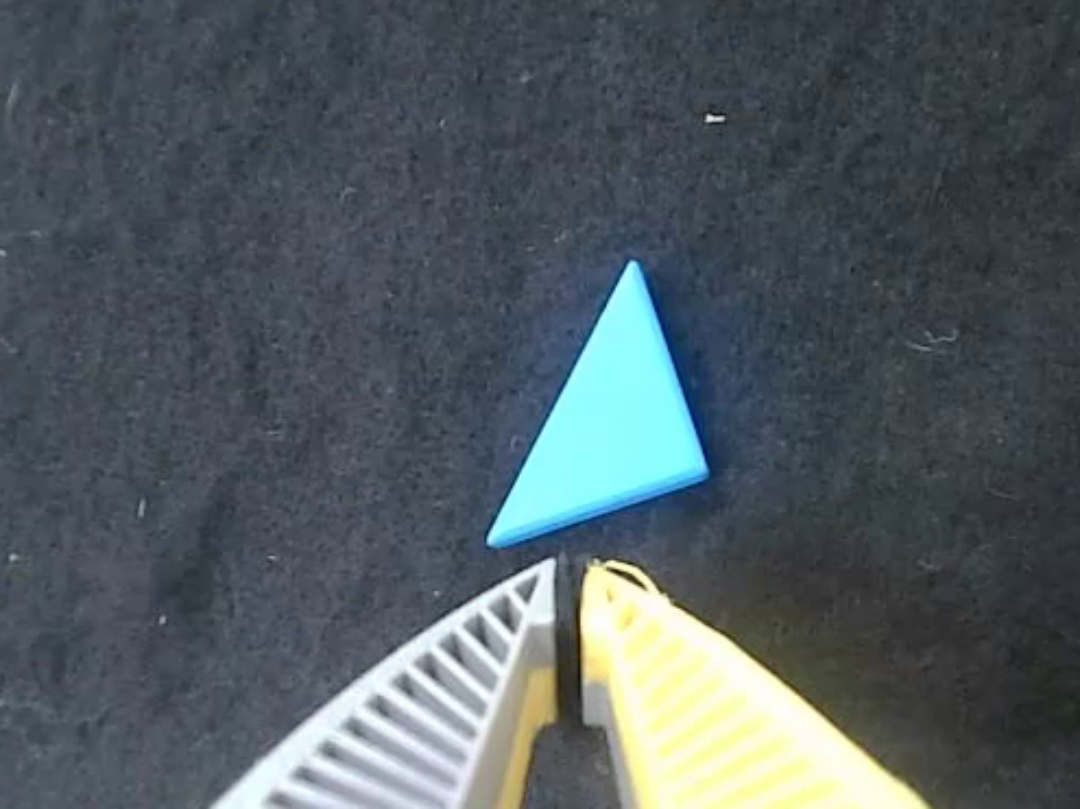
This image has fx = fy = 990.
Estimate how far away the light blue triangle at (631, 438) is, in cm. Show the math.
True span ≈ 2.4 cm
Edge pixels: (557, 400), (706, 477)
Span in pixels = √((706 − 557)² + (477 − 400)²) = 168 px
Depth = focal length × true span / span in pixels = 990 × 2.4 / 168 = 14.1 cm
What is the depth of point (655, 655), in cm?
11.4
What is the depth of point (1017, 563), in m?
0.136
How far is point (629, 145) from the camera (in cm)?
15.7
